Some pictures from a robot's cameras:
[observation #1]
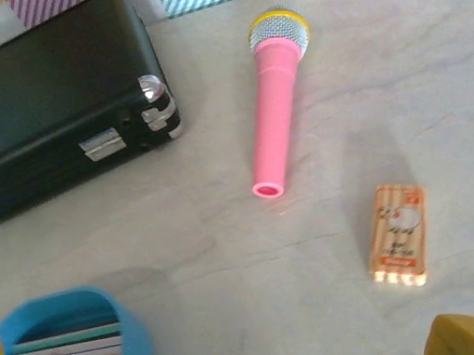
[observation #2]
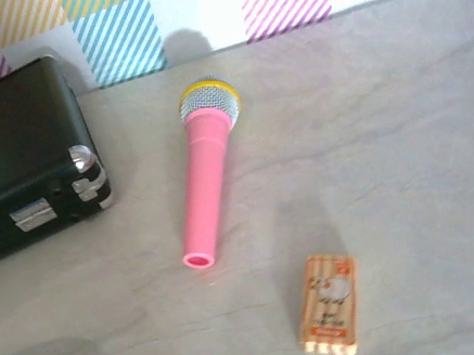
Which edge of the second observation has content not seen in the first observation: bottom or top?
top
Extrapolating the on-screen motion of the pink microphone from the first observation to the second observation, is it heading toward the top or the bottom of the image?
the bottom
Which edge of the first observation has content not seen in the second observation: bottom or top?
bottom
